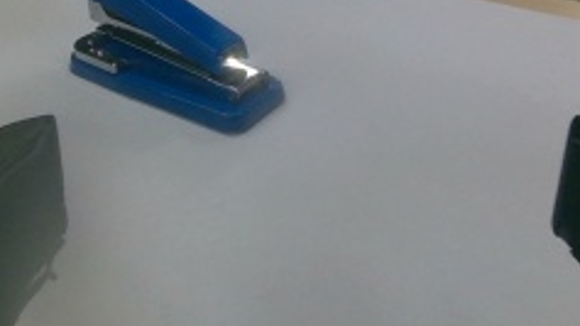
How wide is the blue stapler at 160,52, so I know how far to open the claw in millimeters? I'd put it at 57 mm.
